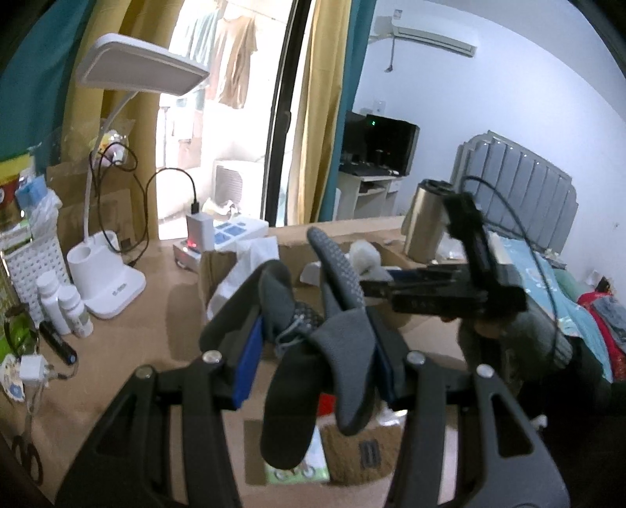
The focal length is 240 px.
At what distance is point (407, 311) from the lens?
0.190 meters

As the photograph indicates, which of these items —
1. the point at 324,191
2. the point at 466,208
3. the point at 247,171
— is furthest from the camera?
the point at 247,171

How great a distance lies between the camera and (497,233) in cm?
176.3

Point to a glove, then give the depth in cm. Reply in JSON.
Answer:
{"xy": [336, 312], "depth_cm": 11.1}

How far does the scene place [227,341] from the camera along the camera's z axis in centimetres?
8.8

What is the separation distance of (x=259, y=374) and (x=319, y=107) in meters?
1.006

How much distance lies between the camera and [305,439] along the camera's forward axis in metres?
0.080

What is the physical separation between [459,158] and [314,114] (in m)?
1.602

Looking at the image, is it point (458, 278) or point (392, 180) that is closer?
point (458, 278)

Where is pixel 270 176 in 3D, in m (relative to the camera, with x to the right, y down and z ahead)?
(-0.225, -0.425, 1.272)

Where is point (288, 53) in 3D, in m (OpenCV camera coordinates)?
(-0.118, -1.026, 0.914)

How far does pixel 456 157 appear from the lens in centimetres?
177.1

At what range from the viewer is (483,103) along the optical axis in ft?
4.668

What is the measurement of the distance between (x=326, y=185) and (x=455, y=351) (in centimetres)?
105.9

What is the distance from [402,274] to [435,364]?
0.211m

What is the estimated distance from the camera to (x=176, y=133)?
1751mm

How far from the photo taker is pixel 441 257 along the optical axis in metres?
0.489

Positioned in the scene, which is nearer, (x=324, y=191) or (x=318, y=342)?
(x=318, y=342)
